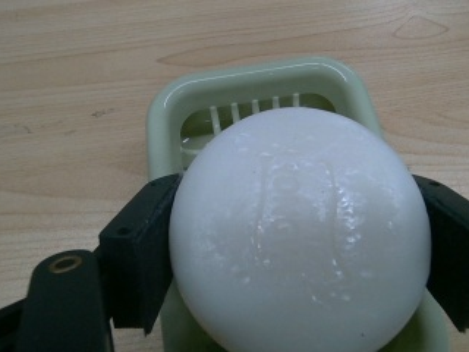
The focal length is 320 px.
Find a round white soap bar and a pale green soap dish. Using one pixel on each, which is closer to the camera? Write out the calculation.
Round white soap bar: pixel (301, 251), depth ≈ 6.6 cm
Pale green soap dish: pixel (207, 99), depth ≈ 12.7 cm
Comparison: 6.6 < 12.7
Closer to the camera: round white soap bar
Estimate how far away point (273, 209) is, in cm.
6.9
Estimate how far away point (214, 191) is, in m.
0.07
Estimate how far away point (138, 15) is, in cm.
17.2
